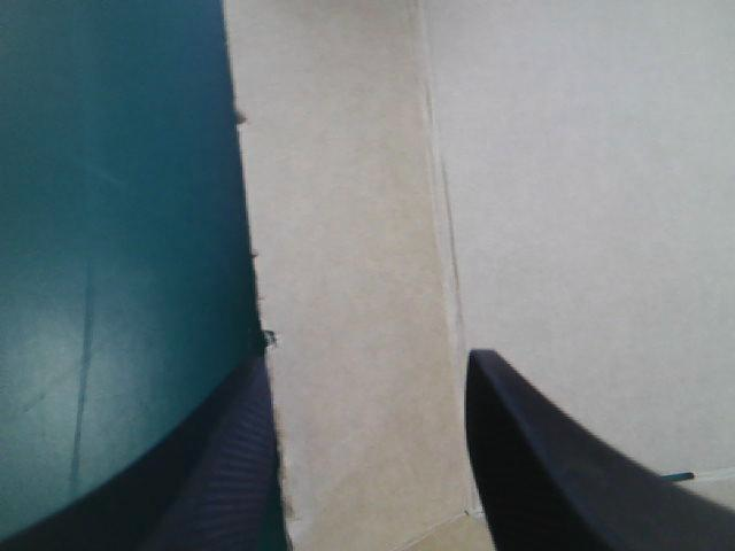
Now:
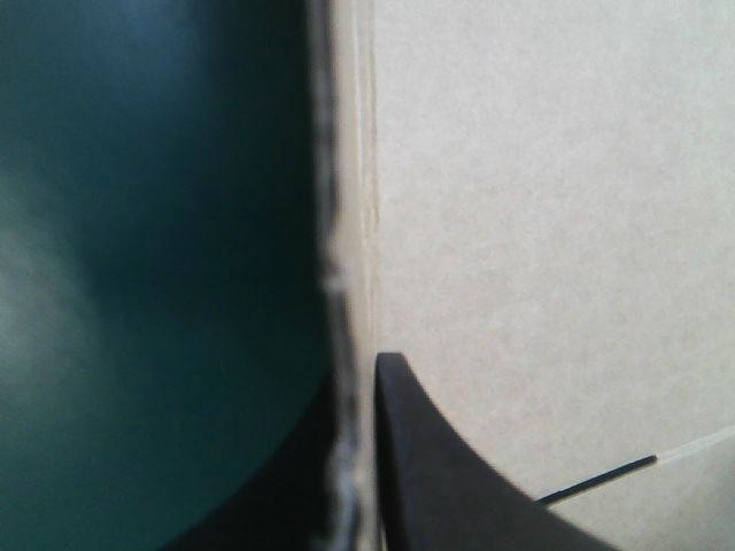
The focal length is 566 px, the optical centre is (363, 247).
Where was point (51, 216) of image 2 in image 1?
[215, 187]
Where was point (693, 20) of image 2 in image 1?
[627, 127]
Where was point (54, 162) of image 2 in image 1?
[224, 158]
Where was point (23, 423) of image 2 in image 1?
[168, 311]
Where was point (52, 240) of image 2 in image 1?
[212, 201]
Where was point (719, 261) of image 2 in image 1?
[659, 299]
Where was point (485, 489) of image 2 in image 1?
on the gripper
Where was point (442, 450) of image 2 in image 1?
on the gripper
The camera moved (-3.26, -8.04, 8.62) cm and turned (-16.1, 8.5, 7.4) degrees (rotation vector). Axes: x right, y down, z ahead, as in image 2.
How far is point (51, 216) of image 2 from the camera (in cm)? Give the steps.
Match in image 1: (215, 187)
Lens distortion: small
Corrected for the turn = (215, 187) rotated by (16.1, -8.5, -7.4) degrees = (88, 37)
Parallax in y = 37 - 216 = -179 px
Pixels from centre = 37 - 247 = -210 px
Depth = (focal length · move down - pixels from centre · move ahead) / parallax = (566 · (-8.04) - (-210) · 8.62) / (-179) = (-4550.64 - (-1810.2)) / (-179) = -2740.44 / (-179) = 15.3 cm
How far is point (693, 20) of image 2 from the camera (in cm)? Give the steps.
Match in image 1: (627, 127)
Lens distortion: small
Corrected for the turn = (627, 127) rotated by (16.1, -8.5, -7.4) degrees = (525, -73)
Parallax in x = 525 - 693 = -168 px
Pixels from centre = 525 - 363 = 162 px
Depth = (focal length · move right - pixels from centre · move ahead) / parallax = (566 · (-3.26) - 162 · 8.62) / (-168) = (-1845.16 - 1396.44) / (-168) = -3241.6 / (-168) = 19.3 cm
